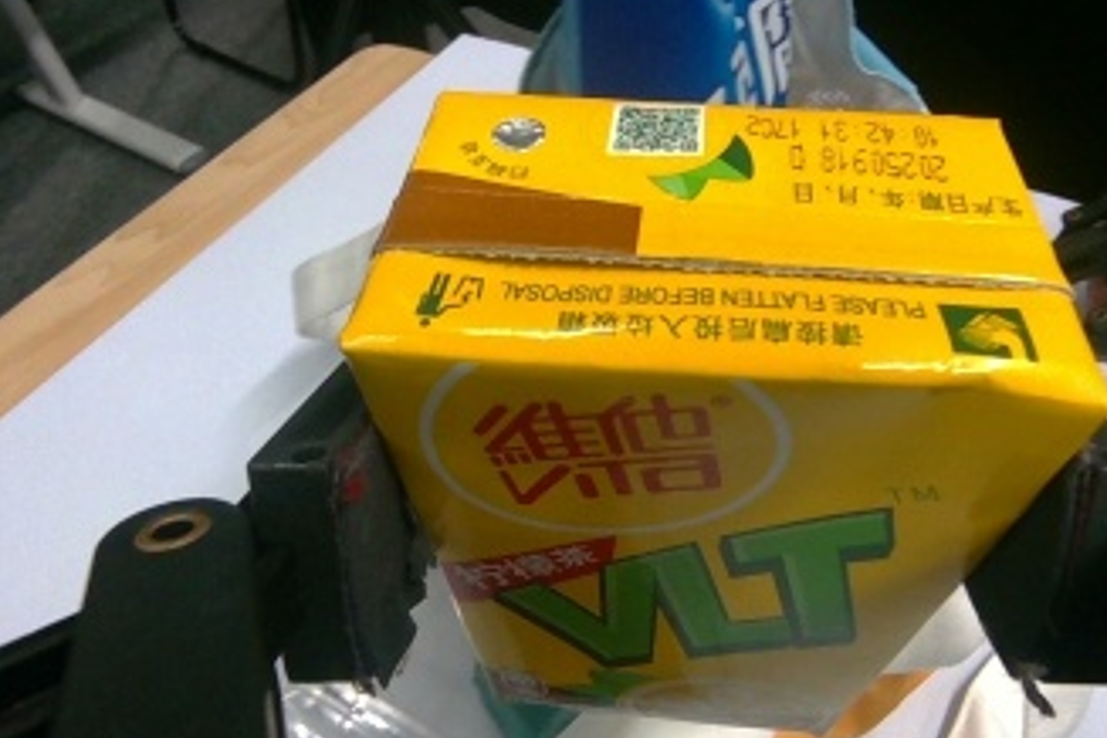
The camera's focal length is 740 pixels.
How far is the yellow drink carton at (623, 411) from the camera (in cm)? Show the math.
Physical span ≈ 6.7 cm
Edges: (364, 398), (1090, 436)
Span in pixels = √((1090 − 364)² + (436 − 398)²) = 727 px
Depth = focal length × physical span ÷ span in pixels = 740 × 6.7 ÷ 727 = 6.8 cm
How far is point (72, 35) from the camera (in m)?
1.684
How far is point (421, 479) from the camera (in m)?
0.080
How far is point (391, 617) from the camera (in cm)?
8.1
